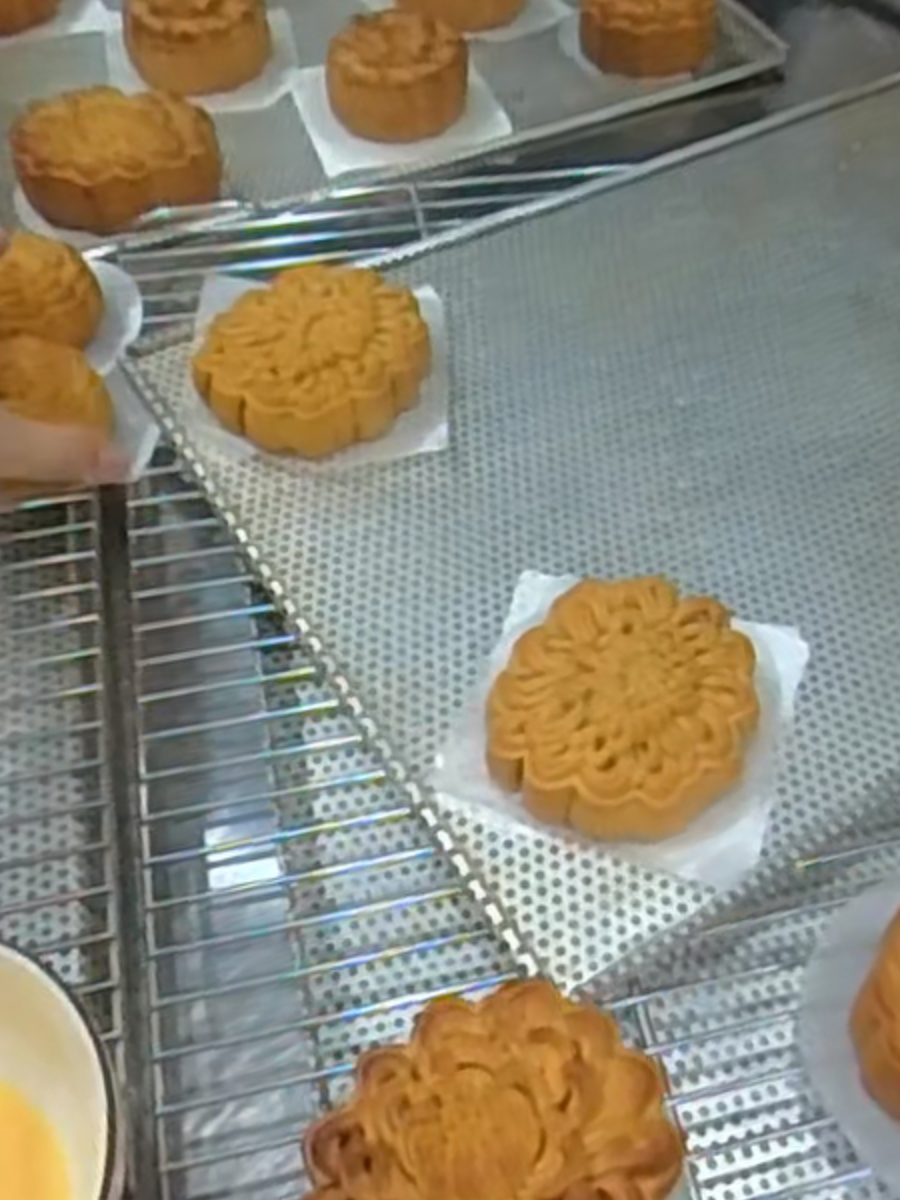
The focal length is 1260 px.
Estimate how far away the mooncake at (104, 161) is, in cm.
59.7
